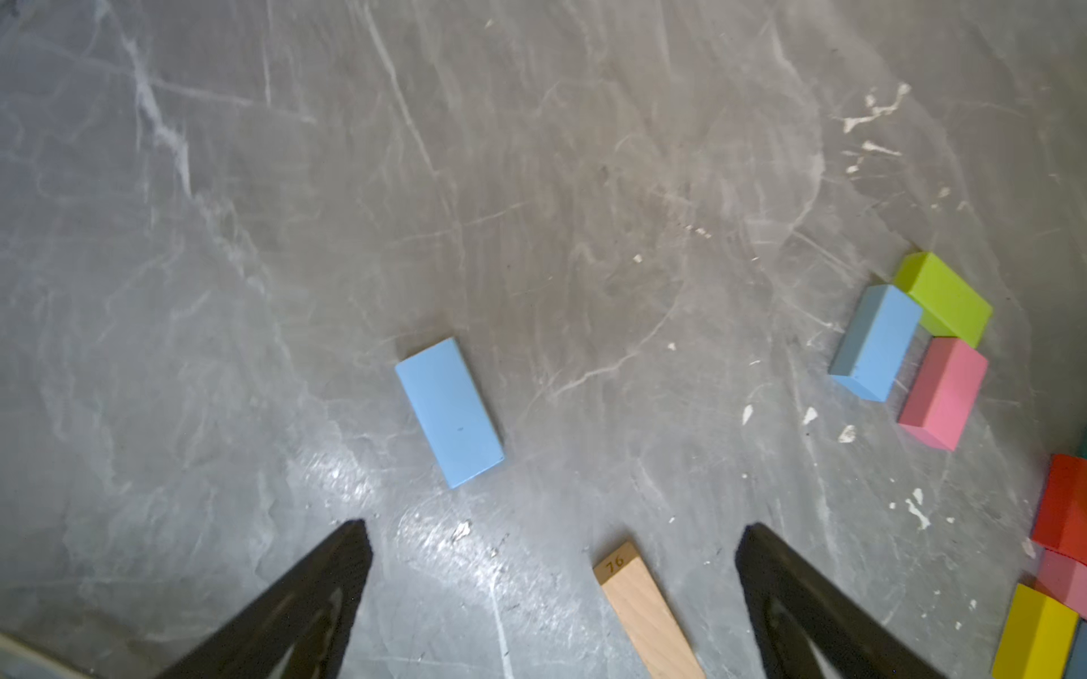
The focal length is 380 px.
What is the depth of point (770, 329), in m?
0.228
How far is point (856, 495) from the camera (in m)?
0.237
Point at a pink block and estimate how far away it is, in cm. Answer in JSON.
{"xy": [941, 399], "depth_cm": 23.2}
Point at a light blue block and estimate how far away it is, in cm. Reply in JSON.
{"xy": [436, 378], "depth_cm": 17.6}
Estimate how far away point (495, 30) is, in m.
0.201
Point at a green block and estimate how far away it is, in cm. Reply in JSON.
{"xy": [957, 314], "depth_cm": 23.7}
